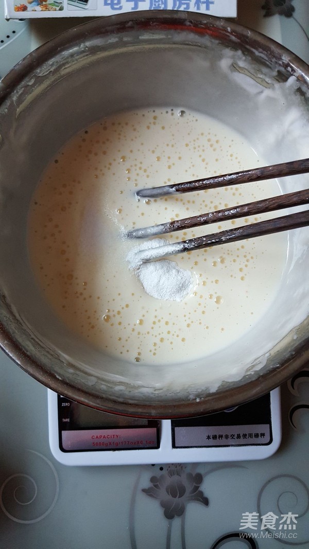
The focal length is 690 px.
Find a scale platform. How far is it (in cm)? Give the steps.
Pixel: (164, 434)
Endpoints: (50, 437), (281, 432)
Span in pixels = sqrt((281 - 50)^2 + (437 - 432)^2) = 231 px
True span ≈ 16.4 cm
Distance = focal length * true span / span in pixels = 690 * 16.4 / 231 = 49.0 cm
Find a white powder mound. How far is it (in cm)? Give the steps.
Pixel: (160, 275)
Endpoints: (132, 248), (185, 297)
Span in pixels = sqrt((185 - 132)^2 + (297 - 248)^2) = 72 px
True span ≈ 5.1 cm
Distance = focal length * true span / span in pixels = 690 * 5.1 / 72 = 48.9 cm
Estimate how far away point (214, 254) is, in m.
0.497
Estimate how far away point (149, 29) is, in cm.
43.9
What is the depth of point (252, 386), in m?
0.415
